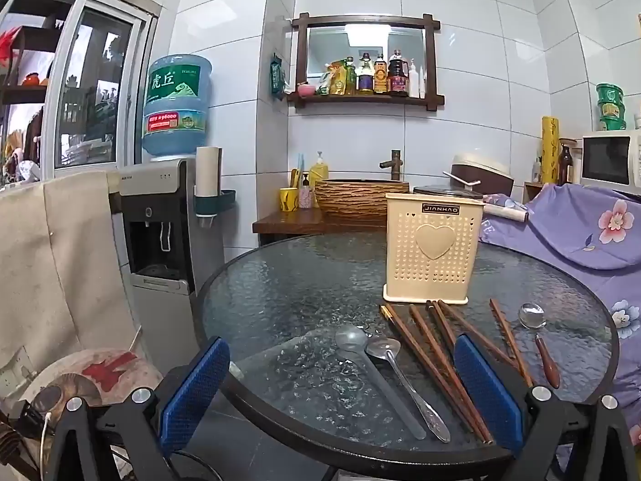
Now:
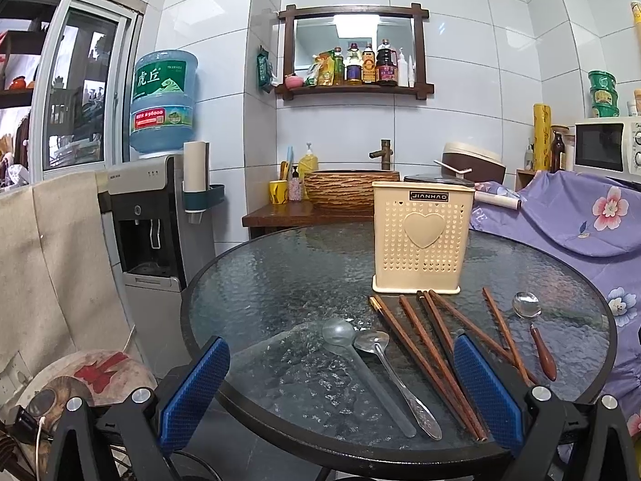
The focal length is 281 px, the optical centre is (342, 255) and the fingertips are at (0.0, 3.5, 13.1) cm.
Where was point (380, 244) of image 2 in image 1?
[392, 255]
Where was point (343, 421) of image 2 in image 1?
[356, 424]
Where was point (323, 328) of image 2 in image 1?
[336, 334]
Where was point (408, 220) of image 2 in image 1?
[420, 232]
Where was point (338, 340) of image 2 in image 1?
[351, 346]
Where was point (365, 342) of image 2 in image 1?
[377, 349]
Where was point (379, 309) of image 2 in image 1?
[389, 317]
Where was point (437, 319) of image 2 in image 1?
[445, 329]
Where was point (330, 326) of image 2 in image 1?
[343, 333]
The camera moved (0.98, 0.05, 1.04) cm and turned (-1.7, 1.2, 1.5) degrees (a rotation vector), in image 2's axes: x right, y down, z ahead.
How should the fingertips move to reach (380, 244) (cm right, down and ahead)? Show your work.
In image 1: (392, 255)
Lens distortion: small
With the camera's turn undone = (392, 255) rotated by (1.7, -1.2, -1.5) degrees = (386, 245)
Parallax in x = 386 - 380 = 6 px, too small to triangulate
Depth ≈ 38.4 cm
Right of the camera = (x - centre x) * depth / focal length = (380 - 342) * 38.4 / 281 = 5.2 cm
Down from the camera = (y - centre y) * depth / focal length = (244 - 255) * 38.4 / 281 = -1.5 cm
From the fingertips = (right, down, depth) - fingertips = (5.2, -1.5, 38.4) - (0.0, 3.5, 13.1) = (5.2, -5.0, 25.3) cm
If I closed now, would that point be between the fingertips? no
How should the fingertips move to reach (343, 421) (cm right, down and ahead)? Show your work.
In image 1: (356, 424)
Lens distortion: too large to triangulate
Depth ≈ 19.2 cm
Right of the camera ≈ 0.1 cm
Down from the camera ≈ 13.0 cm
From the fingertips = (right, down, depth) - fingertips = (0.1, 13.0, 19.2) - (0.0, 3.5, 13.1) = (0.1, 9.5, 6.1) cm
If I closed now, would that point be between the fingertips? no
